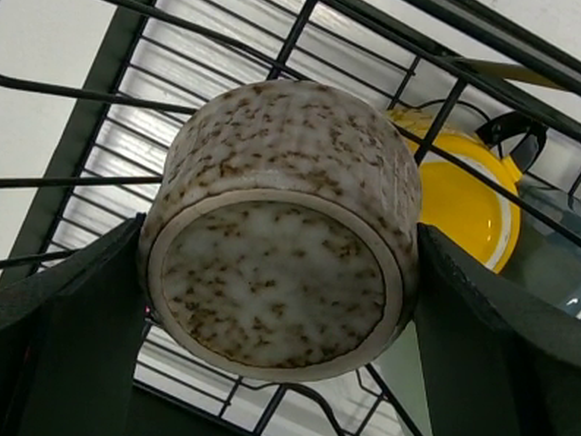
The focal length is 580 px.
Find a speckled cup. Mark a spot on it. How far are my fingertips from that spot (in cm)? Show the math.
Where the fingertips would meet: at (283, 234), depth ~ 14.9 cm
Speckled cup: at (280, 228), depth ~ 12.4 cm
Forward = object depth - fingertip depth = 12.4 - 14.9 = -2.5 cm
Right of the fingertips ~ 0.0 cm
Down from the fingertips ~ -0.4 cm
Total distance = sqrt(forward**2 + right**2 + down**2) = sqrt((-2.5)**2 + 0.0**2 + (-0.4)**2) = 2.5 cm
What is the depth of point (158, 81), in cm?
34.8
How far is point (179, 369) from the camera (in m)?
0.383
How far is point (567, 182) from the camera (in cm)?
36.7
